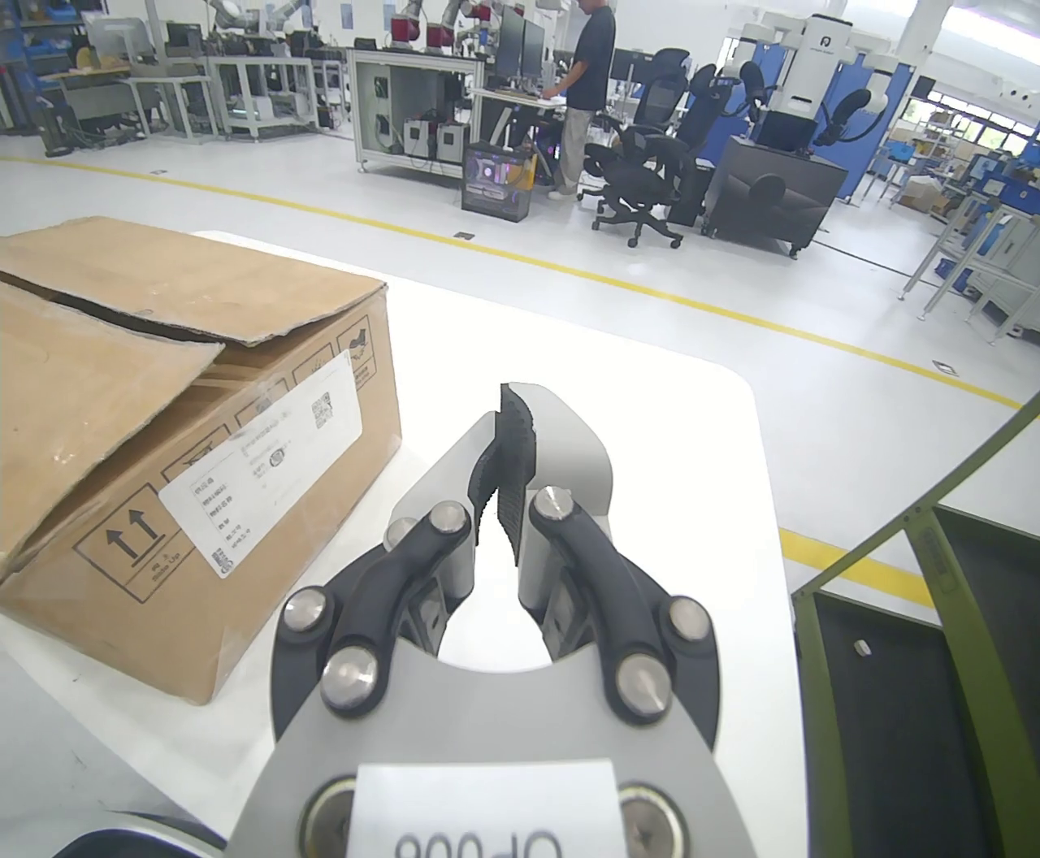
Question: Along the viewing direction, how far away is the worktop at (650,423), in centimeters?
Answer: It's 44.9 centimeters away.

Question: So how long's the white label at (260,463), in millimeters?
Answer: I'd put the white label at (260,463) at 124 millimeters.

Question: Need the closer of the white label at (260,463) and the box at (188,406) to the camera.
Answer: It's the box.

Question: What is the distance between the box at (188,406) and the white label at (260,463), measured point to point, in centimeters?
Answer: Roughly 4.8 centimeters in a straight line.

